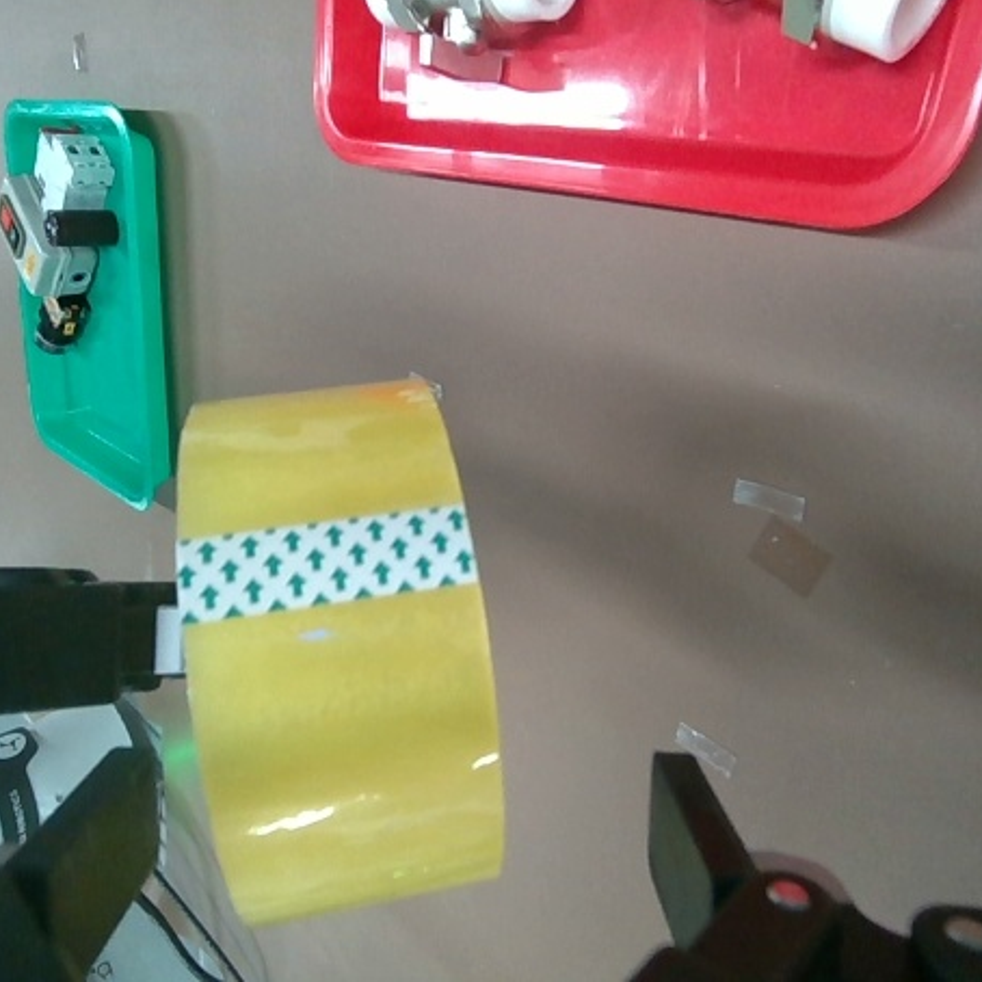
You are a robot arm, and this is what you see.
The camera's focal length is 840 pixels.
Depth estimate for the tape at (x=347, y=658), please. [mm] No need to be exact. about 185 millimeters
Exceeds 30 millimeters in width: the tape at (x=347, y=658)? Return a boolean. true
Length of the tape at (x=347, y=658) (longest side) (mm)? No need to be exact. about 127 millimeters
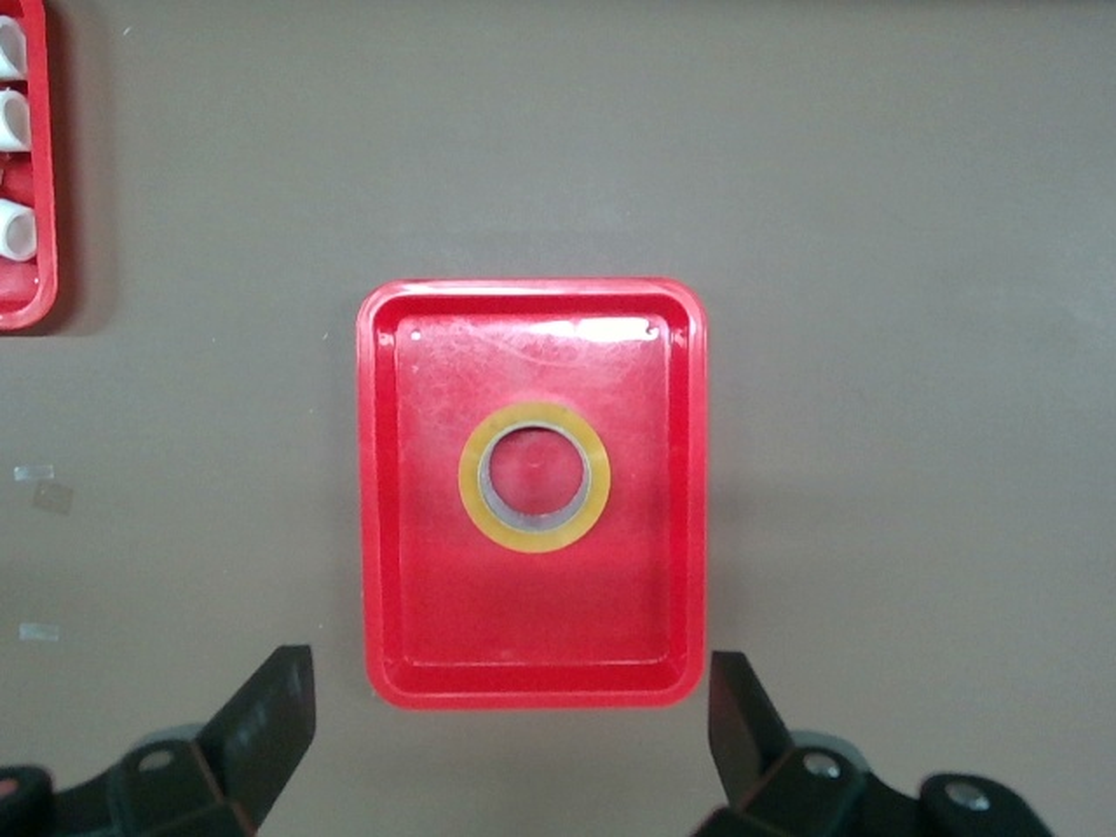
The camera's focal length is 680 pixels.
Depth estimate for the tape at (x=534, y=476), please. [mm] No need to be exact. about 545 millimeters
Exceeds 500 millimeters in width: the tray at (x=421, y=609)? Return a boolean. false
